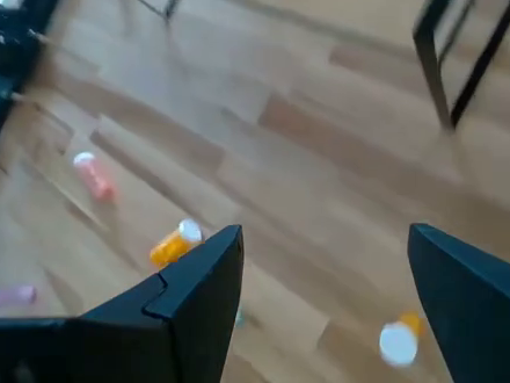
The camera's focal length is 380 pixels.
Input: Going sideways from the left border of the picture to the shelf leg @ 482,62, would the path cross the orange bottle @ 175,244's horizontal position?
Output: yes
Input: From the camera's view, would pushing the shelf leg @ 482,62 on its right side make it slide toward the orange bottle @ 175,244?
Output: yes
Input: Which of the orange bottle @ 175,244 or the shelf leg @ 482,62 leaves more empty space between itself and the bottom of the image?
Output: the shelf leg
